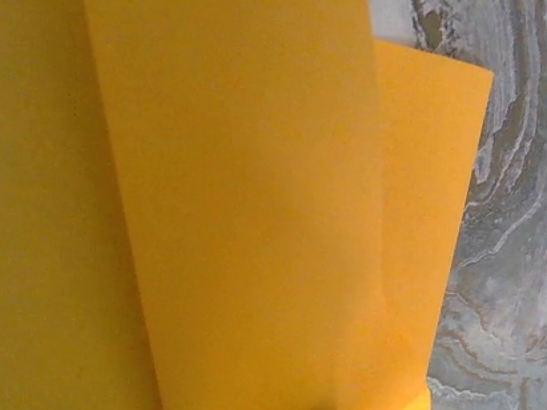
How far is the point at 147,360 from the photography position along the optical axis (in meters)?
0.067

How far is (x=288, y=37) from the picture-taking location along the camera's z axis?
0.067 metres

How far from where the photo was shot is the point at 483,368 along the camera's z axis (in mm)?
119

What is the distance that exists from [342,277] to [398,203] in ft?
0.055

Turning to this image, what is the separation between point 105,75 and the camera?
0.184ft

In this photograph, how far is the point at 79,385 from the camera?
0.063 m

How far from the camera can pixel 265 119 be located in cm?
6.8

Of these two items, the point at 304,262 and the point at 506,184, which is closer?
the point at 304,262

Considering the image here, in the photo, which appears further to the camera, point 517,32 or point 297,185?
point 517,32

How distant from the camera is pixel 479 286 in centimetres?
10.9

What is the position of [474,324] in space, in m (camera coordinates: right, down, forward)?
(0.045, 0.027, 0.111)

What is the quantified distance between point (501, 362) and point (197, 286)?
92 millimetres

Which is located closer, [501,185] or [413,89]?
[413,89]

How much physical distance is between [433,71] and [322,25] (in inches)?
0.96

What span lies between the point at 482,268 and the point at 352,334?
39 millimetres

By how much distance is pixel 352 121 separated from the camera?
0.249 feet

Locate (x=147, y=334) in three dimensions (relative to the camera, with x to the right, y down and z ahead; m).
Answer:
(-0.016, 0.016, 0.067)

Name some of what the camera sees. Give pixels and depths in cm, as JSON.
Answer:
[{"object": "layered paper", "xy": [224, 192], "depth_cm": 6.7}]
